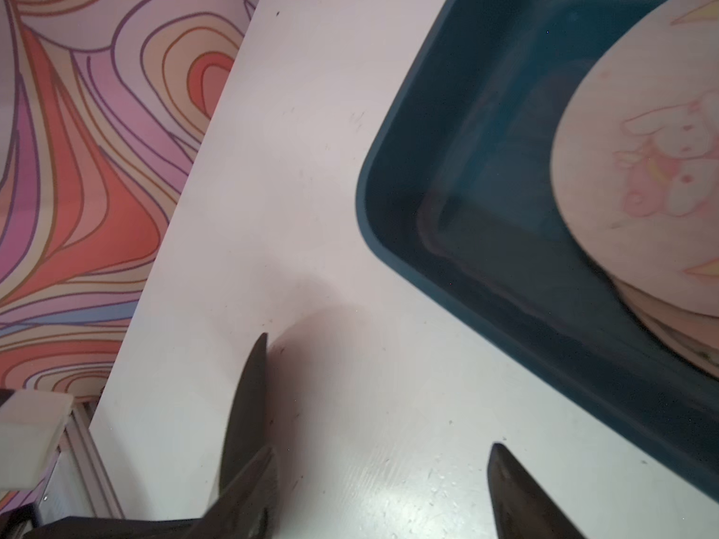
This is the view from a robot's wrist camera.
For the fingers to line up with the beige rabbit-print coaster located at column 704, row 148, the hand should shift 0.156 m right.
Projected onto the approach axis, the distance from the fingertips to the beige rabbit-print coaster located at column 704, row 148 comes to 0.106 m.
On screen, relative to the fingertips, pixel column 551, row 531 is lower.
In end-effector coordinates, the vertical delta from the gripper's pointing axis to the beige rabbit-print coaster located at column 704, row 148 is 0.073 m up.
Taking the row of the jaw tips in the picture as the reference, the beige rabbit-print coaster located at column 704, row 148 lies above it.
